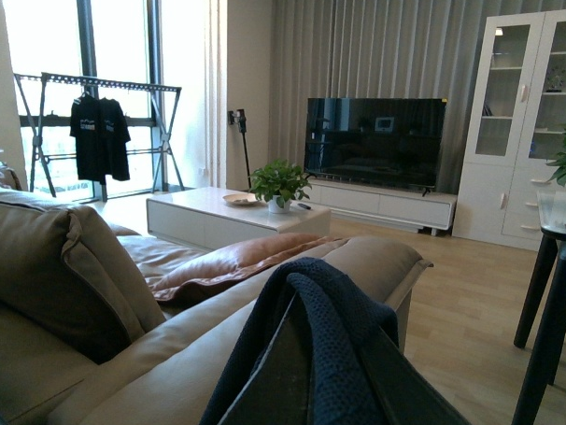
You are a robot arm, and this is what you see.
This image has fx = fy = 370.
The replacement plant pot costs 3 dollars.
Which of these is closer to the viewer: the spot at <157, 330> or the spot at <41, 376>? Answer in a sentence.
Out of the spot at <157, 330> and the spot at <41, 376>, closest to the camera is the spot at <41, 376>.

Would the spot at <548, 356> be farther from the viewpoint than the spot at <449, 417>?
yes

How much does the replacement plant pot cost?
3 dollars

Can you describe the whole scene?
This is a living room with a light wood floor, where a tan sofa with a dark blue cloth nearby fills the foreground. Beyond it are a low white table with a plant, a large television in front of grey curtains and a tall white cabinet with glass doors. On the left, dark shirts hang on a folding rack in front of bright windows.

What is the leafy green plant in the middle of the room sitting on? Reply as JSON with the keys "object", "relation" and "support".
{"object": "potted plant", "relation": "on", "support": "white coffee table"}

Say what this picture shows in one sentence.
A bright living room seen from behind the arm of a leather sofa, with a low white table, a television and a clothes rack by the window.

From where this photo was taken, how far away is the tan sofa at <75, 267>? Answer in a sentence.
From the lens, the tan sofa at <75, 267> is about 20.2 inches away.

